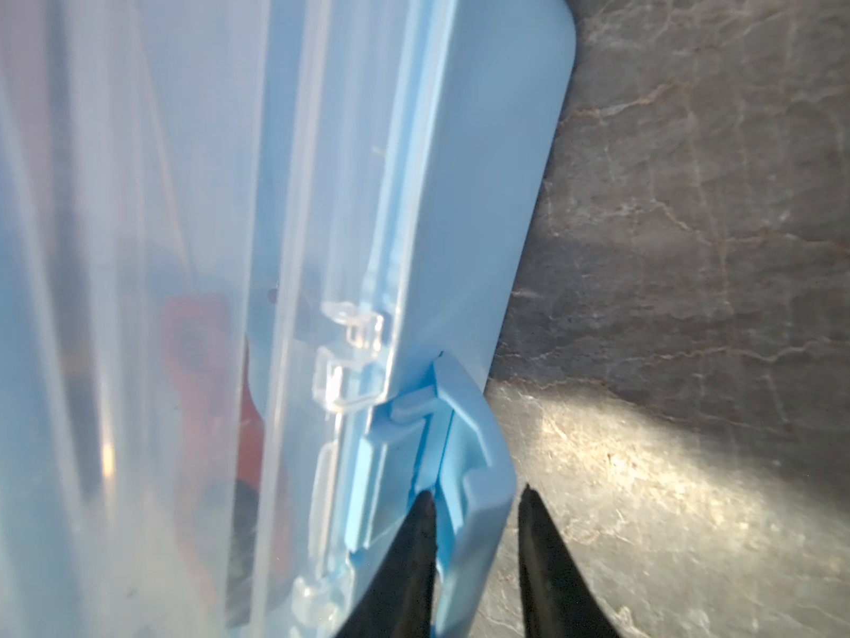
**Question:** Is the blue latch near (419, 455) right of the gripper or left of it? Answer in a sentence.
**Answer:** Measured against the claw, the blue latch near (419, 455) lies left.

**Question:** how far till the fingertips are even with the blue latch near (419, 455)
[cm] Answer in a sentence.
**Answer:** Along the gripper's pointing direction, the blue latch near (419, 455) lies ahead of the fingertips by 0.7 cm.

